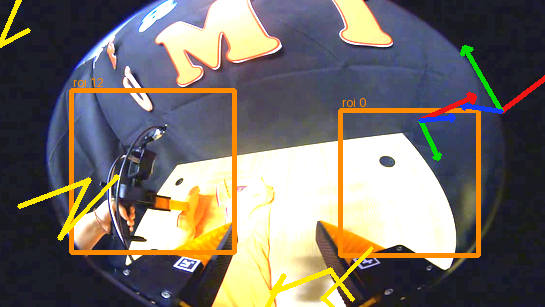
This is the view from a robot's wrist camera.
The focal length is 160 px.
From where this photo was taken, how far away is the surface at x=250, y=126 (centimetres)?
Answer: Approx. 52.9 cm.
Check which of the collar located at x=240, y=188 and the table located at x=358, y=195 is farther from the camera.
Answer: The collar.
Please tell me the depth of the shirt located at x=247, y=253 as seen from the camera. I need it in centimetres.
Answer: Approx. 28.6 cm.
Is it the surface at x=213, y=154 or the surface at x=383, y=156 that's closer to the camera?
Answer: The surface at x=383, y=156.
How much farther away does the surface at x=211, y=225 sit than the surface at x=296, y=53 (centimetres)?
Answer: Approx. 6.2 cm.
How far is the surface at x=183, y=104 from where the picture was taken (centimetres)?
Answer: Approx. 46.9 cm.
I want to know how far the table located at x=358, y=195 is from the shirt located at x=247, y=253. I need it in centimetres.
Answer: Approx. 31.8 cm.
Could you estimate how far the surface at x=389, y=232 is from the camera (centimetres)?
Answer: Approx. 22.8 cm.
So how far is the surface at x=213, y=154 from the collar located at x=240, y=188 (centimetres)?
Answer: Approx. 28.5 cm.
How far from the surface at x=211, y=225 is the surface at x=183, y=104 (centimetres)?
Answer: Approx. 46.5 cm.
